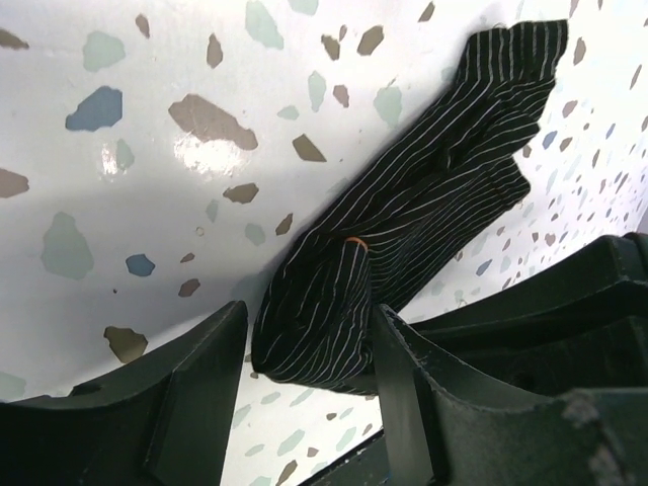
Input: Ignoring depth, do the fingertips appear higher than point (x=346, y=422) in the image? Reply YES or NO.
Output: YES
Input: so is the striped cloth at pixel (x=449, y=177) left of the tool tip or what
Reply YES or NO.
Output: NO
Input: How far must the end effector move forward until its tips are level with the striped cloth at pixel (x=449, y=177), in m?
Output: About 0.063 m
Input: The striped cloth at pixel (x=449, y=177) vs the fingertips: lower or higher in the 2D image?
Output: Higher
